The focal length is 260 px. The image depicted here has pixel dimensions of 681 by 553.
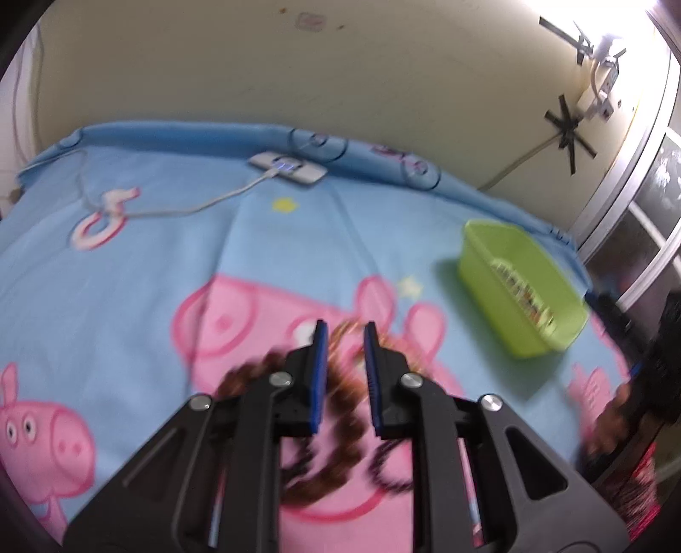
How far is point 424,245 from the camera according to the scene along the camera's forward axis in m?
0.294

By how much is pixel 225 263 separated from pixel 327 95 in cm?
26.0

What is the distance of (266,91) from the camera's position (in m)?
0.279

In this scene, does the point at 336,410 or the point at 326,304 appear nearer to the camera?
the point at 336,410

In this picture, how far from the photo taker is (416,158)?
1.194ft

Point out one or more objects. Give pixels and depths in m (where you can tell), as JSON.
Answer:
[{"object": "brown bead bracelet", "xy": [340, 404]}, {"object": "blue light", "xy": [287, 168], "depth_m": 0.311}]

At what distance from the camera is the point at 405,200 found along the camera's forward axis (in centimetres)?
34.9

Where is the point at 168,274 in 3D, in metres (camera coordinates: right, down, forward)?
(-0.135, 0.004, 0.170)

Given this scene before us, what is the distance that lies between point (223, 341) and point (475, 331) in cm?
21.6

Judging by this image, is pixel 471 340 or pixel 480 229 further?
pixel 480 229

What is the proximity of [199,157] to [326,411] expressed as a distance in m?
0.329

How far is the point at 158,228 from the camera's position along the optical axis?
196mm

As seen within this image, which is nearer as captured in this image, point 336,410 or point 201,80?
point 336,410

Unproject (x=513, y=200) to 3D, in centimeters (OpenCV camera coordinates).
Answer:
(35.0, -14.3, 44.5)

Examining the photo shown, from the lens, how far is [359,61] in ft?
0.860

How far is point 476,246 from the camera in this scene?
23.0 cm

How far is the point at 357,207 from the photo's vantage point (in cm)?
30.6

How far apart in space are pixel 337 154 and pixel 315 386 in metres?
0.320
